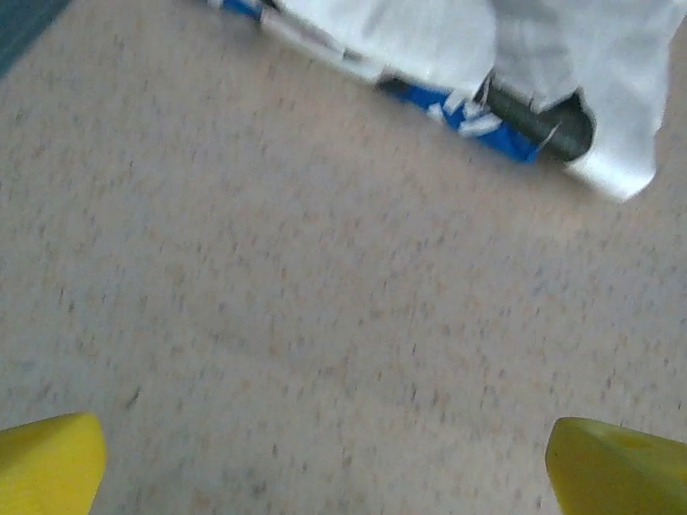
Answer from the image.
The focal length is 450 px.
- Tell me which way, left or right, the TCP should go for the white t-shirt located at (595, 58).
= right
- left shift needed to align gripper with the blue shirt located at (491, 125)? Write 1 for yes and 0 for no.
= 0
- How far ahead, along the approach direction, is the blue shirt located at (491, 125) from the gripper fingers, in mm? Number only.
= 191
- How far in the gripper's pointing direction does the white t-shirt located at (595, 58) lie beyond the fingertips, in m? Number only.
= 0.199
